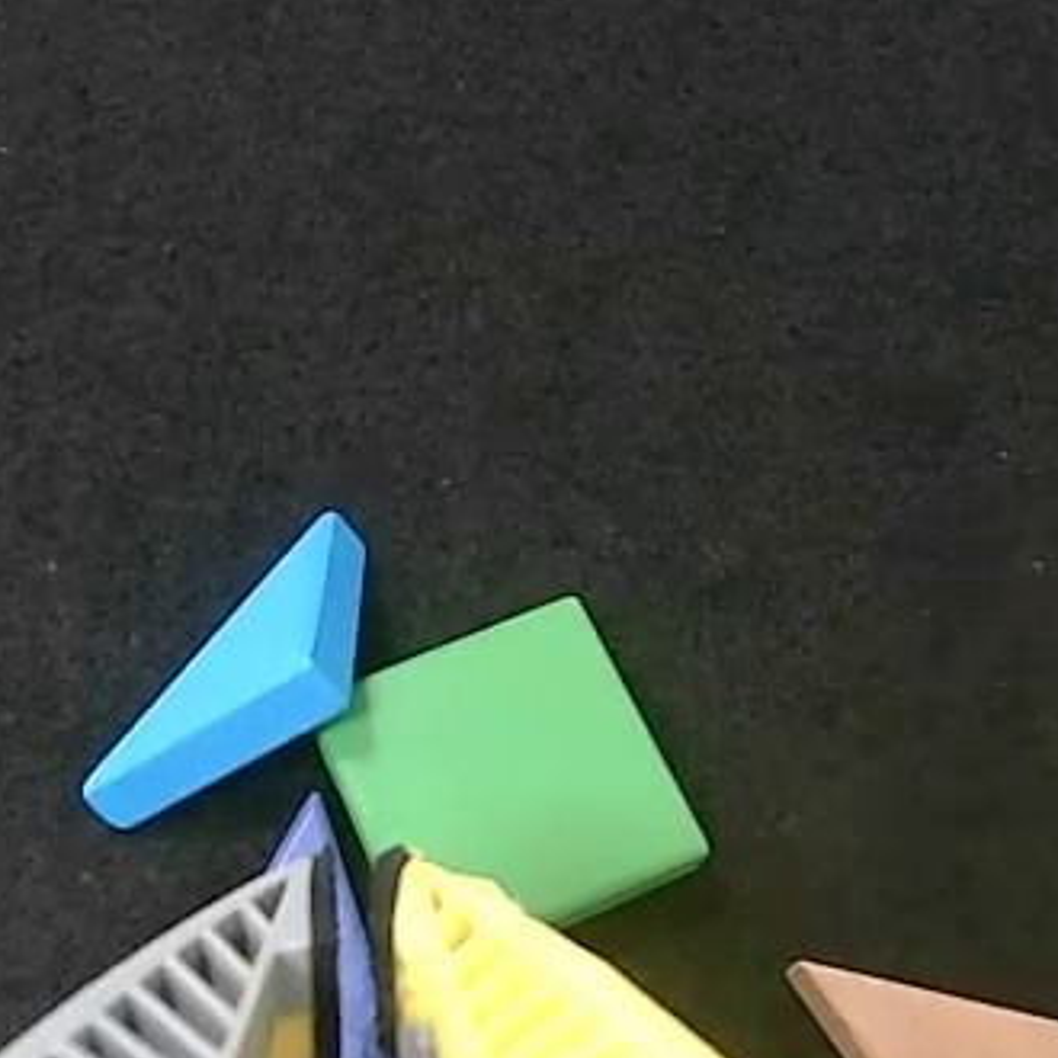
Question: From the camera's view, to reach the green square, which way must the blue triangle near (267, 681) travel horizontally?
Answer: right

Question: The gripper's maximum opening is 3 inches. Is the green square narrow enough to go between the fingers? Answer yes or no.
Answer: yes

